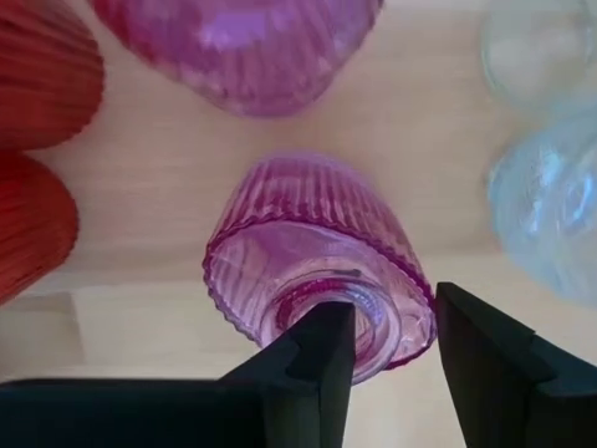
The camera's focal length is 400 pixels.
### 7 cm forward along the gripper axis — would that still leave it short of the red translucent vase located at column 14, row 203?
No.

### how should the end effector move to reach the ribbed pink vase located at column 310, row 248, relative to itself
It's 2.2 cm left, 1.4 cm up and 0.1 cm forward.

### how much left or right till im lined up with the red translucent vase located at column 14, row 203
12.2 cm left to line up with the red translucent vase located at column 14, row 203.

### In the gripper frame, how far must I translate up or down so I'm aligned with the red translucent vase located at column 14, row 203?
Looks like 1.8 cm up.

